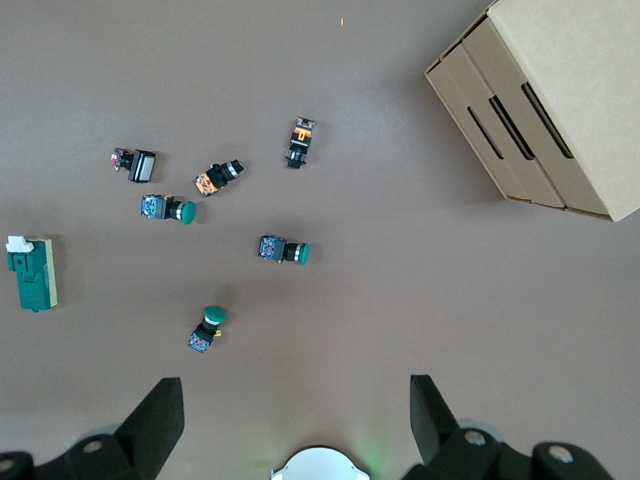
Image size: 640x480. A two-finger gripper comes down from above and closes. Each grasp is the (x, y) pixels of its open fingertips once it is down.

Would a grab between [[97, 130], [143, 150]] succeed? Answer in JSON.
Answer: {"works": false, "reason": "finger_hits_object"}

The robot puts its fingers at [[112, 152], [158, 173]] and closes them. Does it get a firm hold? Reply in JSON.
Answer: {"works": true}

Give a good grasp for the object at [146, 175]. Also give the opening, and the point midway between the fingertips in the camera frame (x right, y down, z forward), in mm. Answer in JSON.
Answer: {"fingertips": [[133, 144], [137, 187]], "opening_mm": 68, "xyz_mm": [-303, -122, 624]}

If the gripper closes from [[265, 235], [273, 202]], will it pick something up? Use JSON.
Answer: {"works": false, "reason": "finger_hits_object"}

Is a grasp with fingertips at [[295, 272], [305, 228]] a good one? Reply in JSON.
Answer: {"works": true}

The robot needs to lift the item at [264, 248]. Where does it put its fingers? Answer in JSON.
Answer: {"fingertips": [[281, 264], [288, 232]]}

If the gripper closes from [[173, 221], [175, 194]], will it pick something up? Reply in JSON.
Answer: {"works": true}

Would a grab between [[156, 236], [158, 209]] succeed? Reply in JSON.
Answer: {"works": false, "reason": "finger_hits_object"}

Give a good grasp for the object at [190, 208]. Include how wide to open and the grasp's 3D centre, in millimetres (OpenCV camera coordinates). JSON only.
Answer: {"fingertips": [[170, 223], [174, 191]], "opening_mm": 55, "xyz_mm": [-248, -56, 637]}

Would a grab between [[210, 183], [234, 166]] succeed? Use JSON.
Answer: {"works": false, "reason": "too_narrow"}

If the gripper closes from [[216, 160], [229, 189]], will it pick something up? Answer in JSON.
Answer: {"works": true}

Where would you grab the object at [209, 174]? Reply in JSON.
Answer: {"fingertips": [[211, 160], [232, 189]]}

